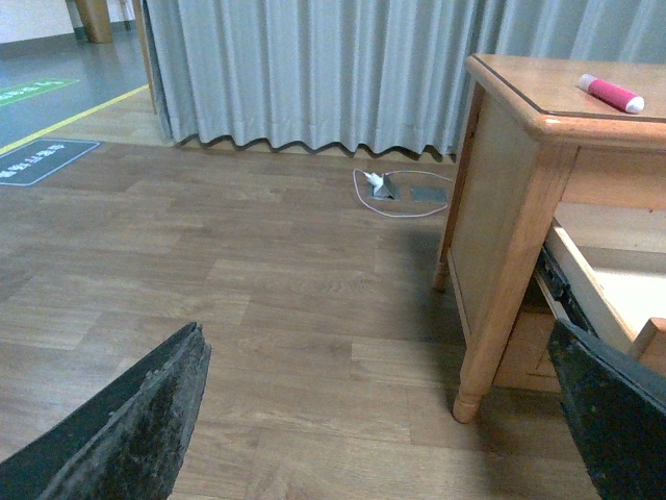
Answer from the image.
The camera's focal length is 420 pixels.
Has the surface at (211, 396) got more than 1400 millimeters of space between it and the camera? no
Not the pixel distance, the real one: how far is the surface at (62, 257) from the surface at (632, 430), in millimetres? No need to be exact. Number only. 1271
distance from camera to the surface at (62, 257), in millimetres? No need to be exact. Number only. 1087
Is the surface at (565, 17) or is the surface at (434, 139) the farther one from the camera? surface at (434, 139)
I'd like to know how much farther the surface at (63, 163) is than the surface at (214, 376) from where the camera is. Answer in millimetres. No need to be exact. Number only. 862
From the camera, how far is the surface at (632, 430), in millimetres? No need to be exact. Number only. 74
